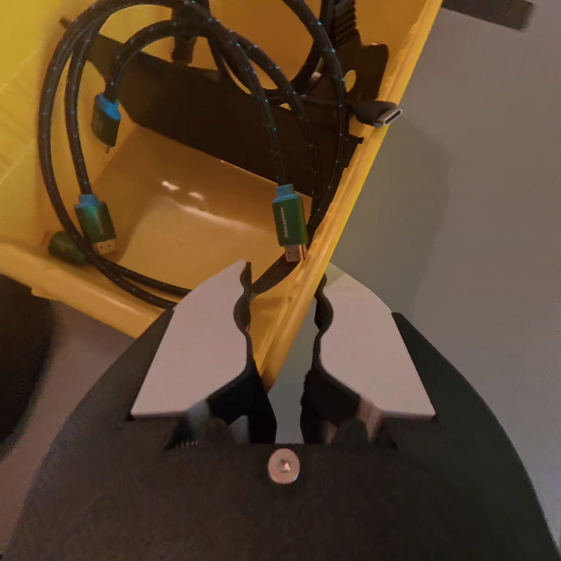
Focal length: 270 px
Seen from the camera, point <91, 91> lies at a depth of 18.8 cm.
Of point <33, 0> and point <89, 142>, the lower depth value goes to point <33, 0>.
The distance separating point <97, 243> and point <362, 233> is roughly 19.4 cm.
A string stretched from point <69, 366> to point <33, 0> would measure 21.8 cm.
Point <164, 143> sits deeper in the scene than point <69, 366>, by 3.7 cm.
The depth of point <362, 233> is 22.1 cm.
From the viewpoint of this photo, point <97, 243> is 18.1 cm away.
